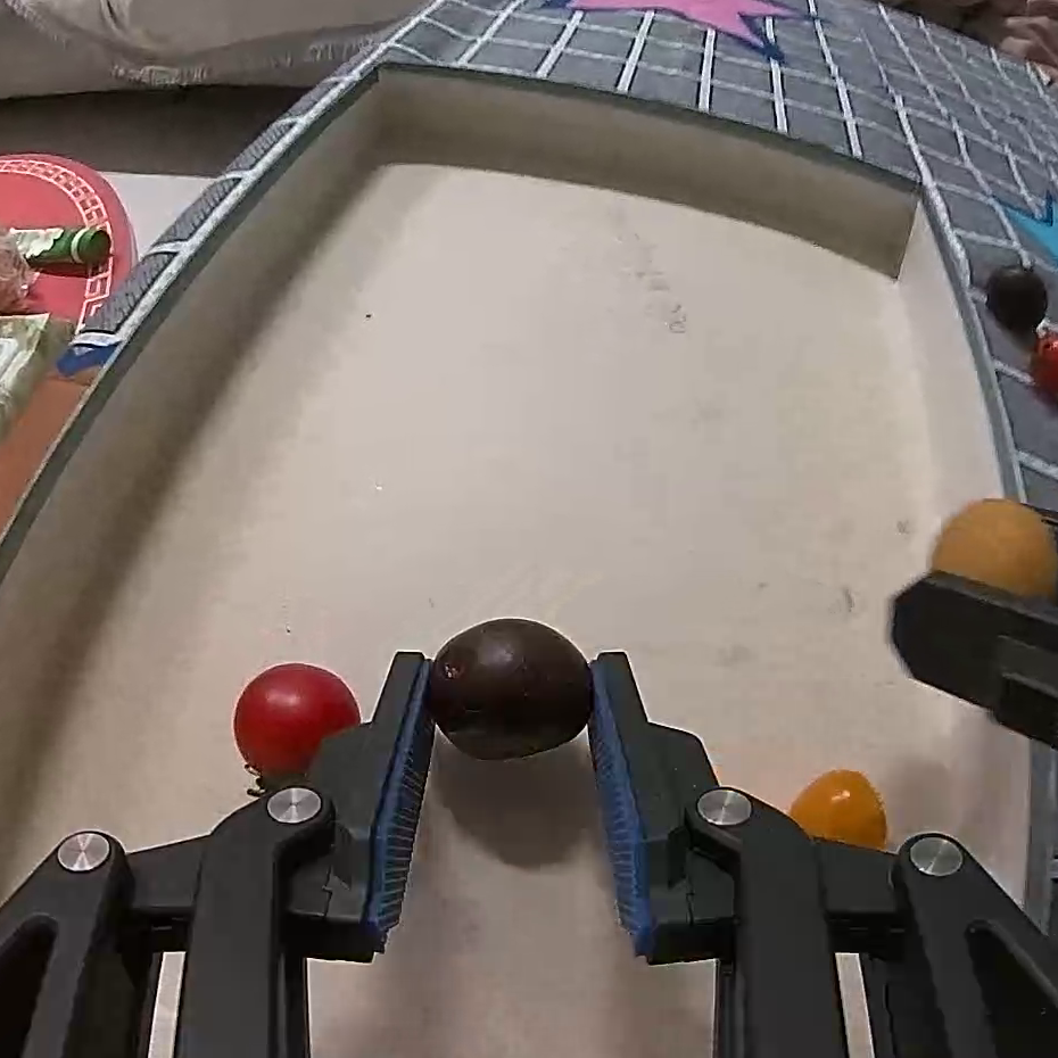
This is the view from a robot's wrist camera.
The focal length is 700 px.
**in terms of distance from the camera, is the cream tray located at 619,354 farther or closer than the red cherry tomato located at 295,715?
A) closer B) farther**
B)

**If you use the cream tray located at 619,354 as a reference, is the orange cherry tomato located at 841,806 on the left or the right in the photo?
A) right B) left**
A)

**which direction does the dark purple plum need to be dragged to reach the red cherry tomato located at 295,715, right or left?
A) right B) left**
B)

